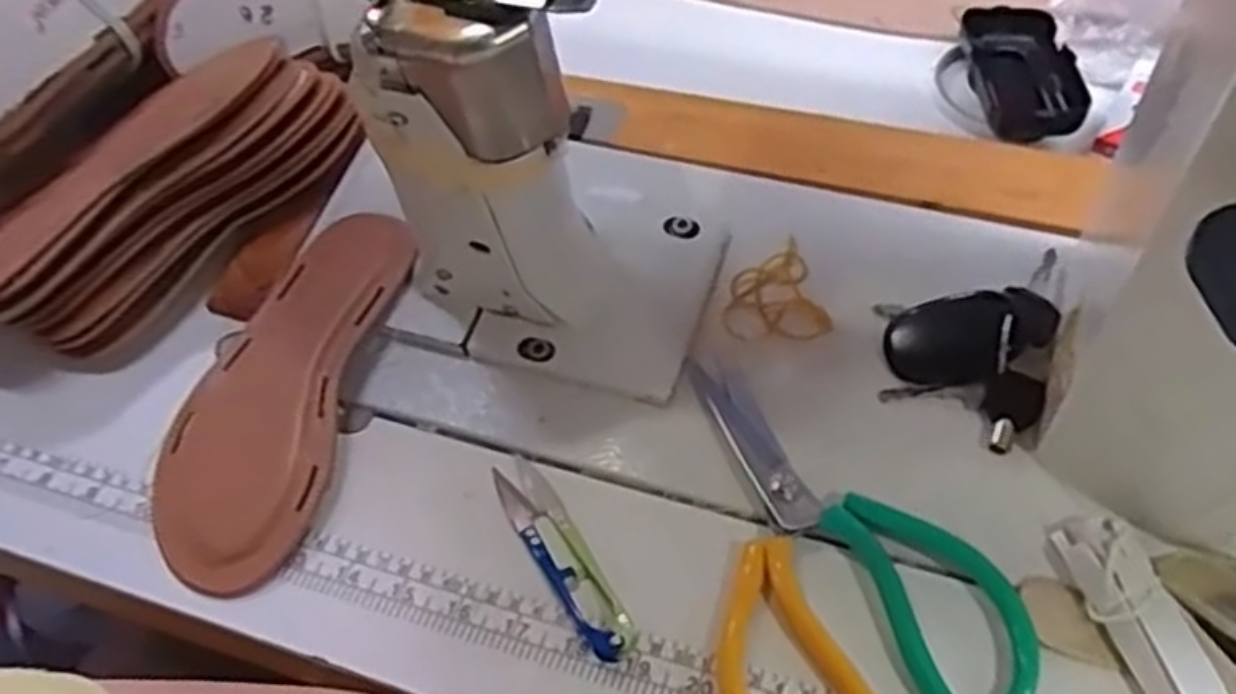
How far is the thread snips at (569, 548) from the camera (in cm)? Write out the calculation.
Edge pixels: (495, 466), (616, 663)
Physical size: about 9.7 cm
Apparent size = sqrt((616 - 495)^2 + (663 - 466)^2) = 231 px
Focal length: about 1060 px
Distance = focal length * physical size / apparent size = 1060 * 9.7 / 231 = 44.5 cm
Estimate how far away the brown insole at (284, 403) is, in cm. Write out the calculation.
Edge pixels: (358, 214), (190, 589)
Physical size: about 19.3 cm
Apparent size = sqrt((358 - 190)^2 + (589 - 214)^2) = 411 px
Distance = focal length * physical size / apparent size = 1060 * 19.3 / 411 = 49.8 cm
